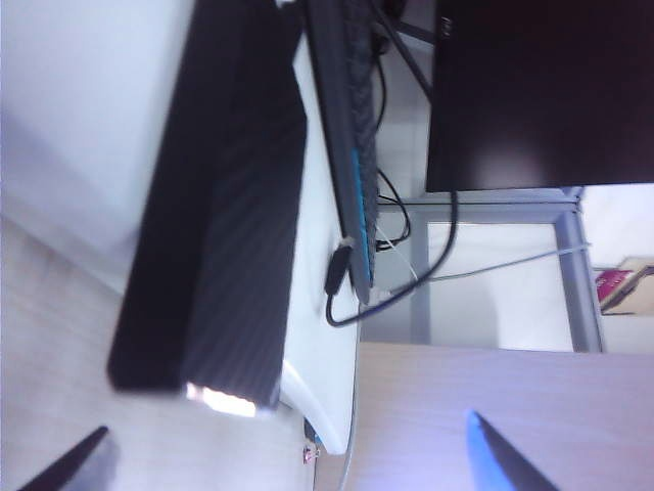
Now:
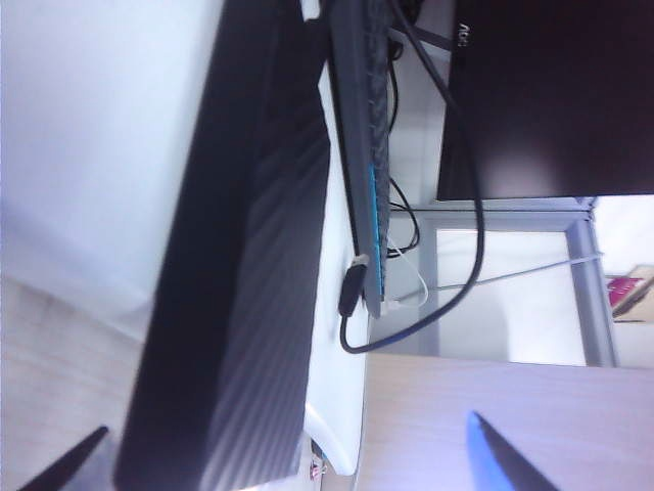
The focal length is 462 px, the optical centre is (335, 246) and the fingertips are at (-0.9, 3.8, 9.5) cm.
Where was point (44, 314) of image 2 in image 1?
[45, 268]
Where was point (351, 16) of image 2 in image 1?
[328, 3]
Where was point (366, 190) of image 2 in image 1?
[350, 174]
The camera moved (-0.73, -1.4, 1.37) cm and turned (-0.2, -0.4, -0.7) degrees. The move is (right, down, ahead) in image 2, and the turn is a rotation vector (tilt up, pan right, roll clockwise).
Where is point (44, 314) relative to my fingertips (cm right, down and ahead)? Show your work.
Same point in image 1: (45, 268)
Lens distortion: small
With the camera's turn undone = (45, 268) rotated by (0.2, 0.4, 0.7) degrees = (49, 263)
Disparity in y = 263 - 314 = -51 px
Pixels from centre = 263 - 246 = 17 px
Depth = (focal length × move down - pixels from centre × move ahead) / disparity = (462 × (-1.4) - 17 × 1.37) / (-51) = (-646.8 - 23.29) / (-51) = -670.09 / (-51) = 13.1 cm
Right of the camera = (x - centre x) × depth / focal length = (44 - 335) × 13.1 / 462 = -8.3 cm
Down from the camera = (y - centre y) × depth / focal length = (314 - 246) × 13.1 / 462 = 1.9 cm
Offset = (right, down, depth) - fingertips = (-8.3, 1.9, 13.1) - (-0.9, 3.8, 9.5) = (-7.4, -1.9, 3.6) cm
Is that point where the fingertips would close? no
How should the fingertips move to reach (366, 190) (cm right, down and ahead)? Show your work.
Same point in image 1: (350, 174)
Lens distortion: small
With the camera's turn undone = (350, 174) rotated by (0.2, 0.4, 0.7) degrees = (354, 173)
Disparity in y = 173 - 190 = -17 px
Pixels from centre = 173 - 246 = -73 px
Depth = (focal length × move down - pixels from centre × move ahead) / disparity = (462 × (-1.4) - (-73) × 1.37) / (-17) = (-646.8 - (-100.01)) / (-17) = -546.79 / (-17) = 32.2 cm
Right of the camera = (x - centre x) × depth / focal length = (366 - 335) × 32.2 / 462 = 2.2 cm
Down from the camera = (y - centre y) × depth / focal length = (190 - 246) × 32.2 / 462 = -3.9 cm
Offset = (right, down, depth) - fingertips = (2.2, -3.9, 32.2) - (-0.9, 3.8, 9.5) = (3.1, -7.7, 22.7) cm
Is that point where the fingertips would close? no
